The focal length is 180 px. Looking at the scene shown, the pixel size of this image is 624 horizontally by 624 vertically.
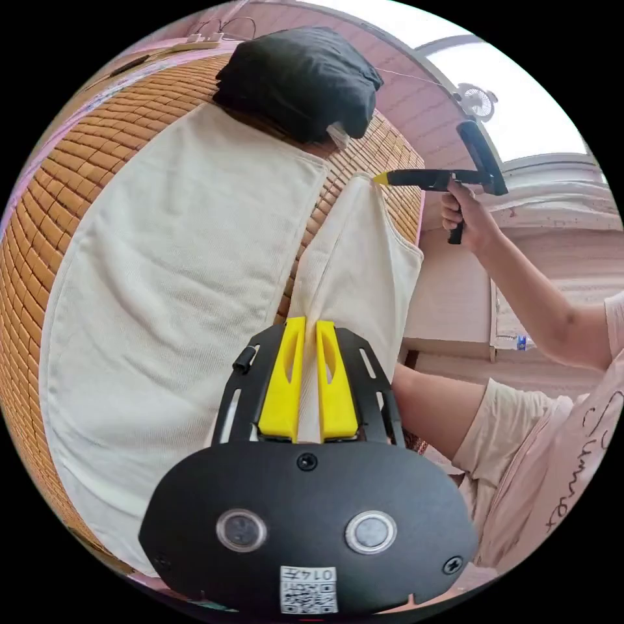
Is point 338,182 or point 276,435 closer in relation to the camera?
point 276,435

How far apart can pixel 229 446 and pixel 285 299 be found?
0.161m

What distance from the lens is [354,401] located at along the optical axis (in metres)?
0.071

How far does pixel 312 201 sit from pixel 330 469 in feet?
0.835

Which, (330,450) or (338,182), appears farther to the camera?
(338,182)

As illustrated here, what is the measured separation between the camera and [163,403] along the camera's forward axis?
5.19 inches

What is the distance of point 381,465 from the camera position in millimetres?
44

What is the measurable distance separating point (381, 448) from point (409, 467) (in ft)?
0.039

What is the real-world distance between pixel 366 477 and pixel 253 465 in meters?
0.034

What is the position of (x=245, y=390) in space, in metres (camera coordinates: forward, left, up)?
(0.072, 0.029, -0.031)

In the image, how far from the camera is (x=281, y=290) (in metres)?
0.192

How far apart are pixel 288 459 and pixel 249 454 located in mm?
13

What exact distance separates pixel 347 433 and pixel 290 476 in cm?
2.7

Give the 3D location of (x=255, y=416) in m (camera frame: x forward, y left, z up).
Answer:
(0.063, 0.023, -0.038)

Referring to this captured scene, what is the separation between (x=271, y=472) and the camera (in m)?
0.042

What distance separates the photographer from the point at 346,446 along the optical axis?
50 millimetres

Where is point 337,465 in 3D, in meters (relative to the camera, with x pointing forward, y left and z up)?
(0.045, -0.007, -0.044)

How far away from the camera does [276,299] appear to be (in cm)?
19.0

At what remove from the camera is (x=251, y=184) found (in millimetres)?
173

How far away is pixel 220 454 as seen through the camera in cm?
4.5
